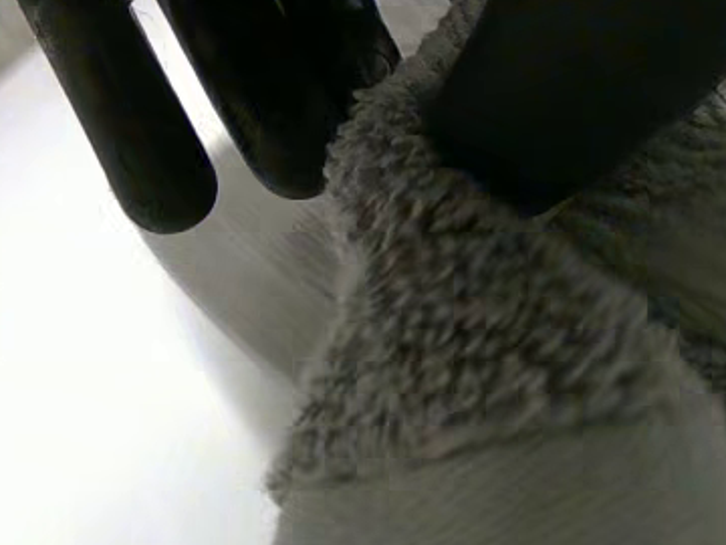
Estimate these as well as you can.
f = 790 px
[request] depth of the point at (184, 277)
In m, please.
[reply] 0.246
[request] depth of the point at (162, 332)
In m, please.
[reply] 0.234
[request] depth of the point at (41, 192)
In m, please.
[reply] 0.366
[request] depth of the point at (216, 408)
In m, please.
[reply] 0.198
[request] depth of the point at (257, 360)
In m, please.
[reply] 0.203
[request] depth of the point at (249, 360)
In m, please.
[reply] 0.204
